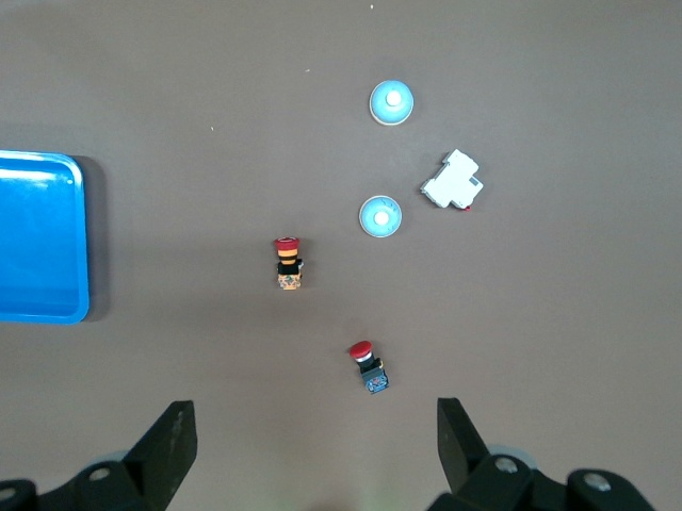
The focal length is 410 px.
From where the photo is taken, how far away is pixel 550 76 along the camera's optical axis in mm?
603

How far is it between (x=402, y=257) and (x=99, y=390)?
0.557 meters

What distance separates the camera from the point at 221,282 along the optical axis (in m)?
0.661

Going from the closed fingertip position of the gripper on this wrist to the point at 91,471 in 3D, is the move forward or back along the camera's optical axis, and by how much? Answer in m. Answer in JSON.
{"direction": "back", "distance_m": 0.060}

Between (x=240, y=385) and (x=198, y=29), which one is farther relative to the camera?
(x=240, y=385)

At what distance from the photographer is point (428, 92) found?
0.611m

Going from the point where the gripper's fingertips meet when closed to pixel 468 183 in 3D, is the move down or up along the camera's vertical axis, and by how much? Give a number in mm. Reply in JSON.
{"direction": "up", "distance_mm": 167}

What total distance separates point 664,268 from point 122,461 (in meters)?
0.781

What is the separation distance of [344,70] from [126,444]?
72.0 cm

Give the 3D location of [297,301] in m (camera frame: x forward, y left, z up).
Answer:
(0.665, 0.073, -0.072)

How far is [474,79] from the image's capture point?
606 mm

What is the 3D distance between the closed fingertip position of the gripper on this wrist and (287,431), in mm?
595

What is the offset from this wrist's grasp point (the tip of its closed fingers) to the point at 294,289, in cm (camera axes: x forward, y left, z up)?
(47.2, 6.4, 1.1)

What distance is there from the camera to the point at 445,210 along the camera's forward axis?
638mm

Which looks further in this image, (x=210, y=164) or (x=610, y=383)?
(x=610, y=383)

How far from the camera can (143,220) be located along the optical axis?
646 mm

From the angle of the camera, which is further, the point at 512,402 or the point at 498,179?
the point at 512,402

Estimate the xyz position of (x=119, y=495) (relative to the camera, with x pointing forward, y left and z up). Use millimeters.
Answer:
(95, 52, -55)

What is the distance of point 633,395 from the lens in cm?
68.2

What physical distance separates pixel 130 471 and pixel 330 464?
67.2 cm

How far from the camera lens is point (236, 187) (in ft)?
2.087

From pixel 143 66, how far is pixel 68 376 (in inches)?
20.51

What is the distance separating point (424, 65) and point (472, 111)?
0.098 meters

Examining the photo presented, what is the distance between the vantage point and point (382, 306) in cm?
66.4

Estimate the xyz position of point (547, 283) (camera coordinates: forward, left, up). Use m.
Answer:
(0.654, -0.325, -0.042)
